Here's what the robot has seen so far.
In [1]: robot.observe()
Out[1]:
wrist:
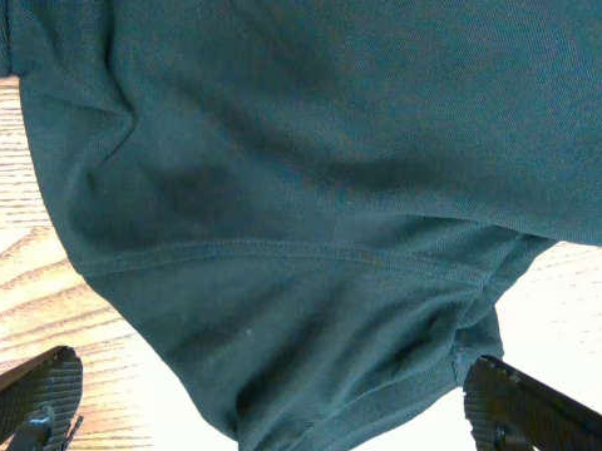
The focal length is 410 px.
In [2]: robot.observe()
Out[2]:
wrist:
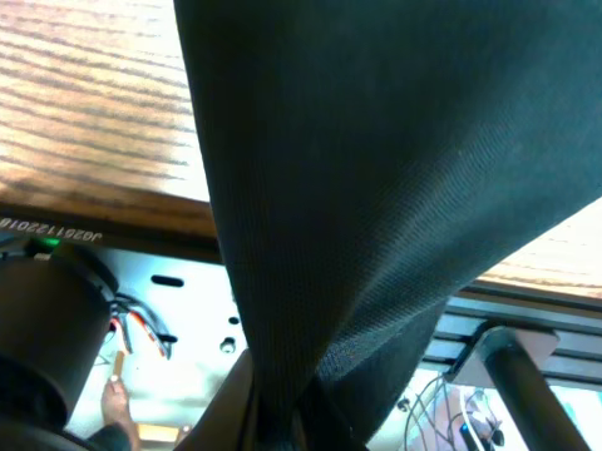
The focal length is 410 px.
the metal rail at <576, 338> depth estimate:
24.7 cm
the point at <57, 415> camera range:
15.6 cm
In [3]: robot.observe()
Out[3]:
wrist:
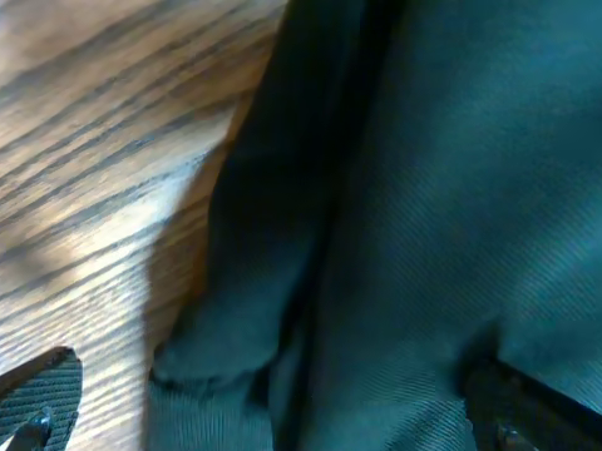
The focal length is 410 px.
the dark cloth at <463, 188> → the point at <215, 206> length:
5.6 cm
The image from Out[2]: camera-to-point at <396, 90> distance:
14.8 cm
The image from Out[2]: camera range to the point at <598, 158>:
17.3 cm
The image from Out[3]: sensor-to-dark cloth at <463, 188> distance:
8.6 cm
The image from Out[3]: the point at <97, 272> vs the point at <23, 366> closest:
the point at <23, 366>
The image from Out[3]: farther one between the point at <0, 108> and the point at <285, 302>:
the point at <285, 302>
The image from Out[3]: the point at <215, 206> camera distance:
9.8 cm
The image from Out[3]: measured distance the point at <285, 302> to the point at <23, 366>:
5.7 cm
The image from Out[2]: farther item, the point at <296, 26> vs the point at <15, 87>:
the point at <15, 87>
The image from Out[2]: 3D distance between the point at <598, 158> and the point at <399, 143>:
9.2 cm
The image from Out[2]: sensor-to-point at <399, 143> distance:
14.6 cm
